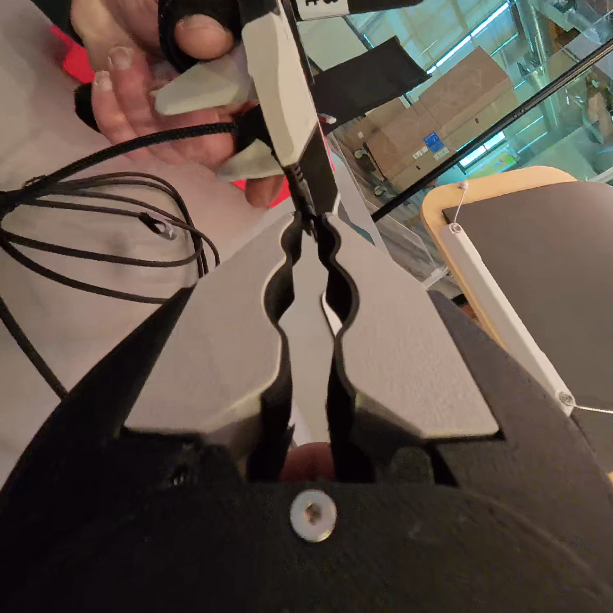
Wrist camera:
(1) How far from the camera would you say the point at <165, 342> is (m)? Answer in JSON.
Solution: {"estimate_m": 0.082}
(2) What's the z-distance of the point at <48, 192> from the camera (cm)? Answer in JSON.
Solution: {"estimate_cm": 25.5}
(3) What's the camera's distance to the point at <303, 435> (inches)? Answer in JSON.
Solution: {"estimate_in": 13.4}
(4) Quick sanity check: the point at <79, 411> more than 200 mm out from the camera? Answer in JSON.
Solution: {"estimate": false}
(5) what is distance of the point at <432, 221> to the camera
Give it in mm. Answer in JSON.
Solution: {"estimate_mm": 436}
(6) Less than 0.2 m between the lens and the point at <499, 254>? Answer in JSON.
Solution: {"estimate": false}
